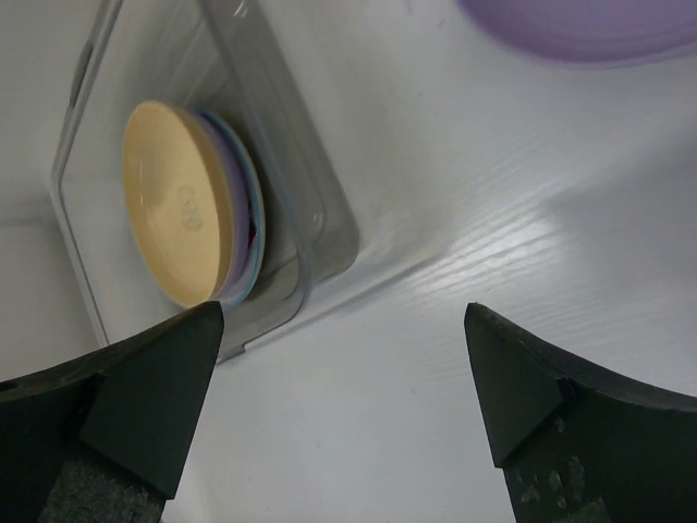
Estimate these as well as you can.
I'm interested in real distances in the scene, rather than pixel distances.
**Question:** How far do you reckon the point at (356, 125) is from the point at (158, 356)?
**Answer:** 25 cm.

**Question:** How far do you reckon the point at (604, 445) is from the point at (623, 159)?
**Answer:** 19 cm.

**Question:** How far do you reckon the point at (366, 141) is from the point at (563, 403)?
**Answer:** 26 cm.

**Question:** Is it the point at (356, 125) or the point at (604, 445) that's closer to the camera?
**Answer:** The point at (604, 445).

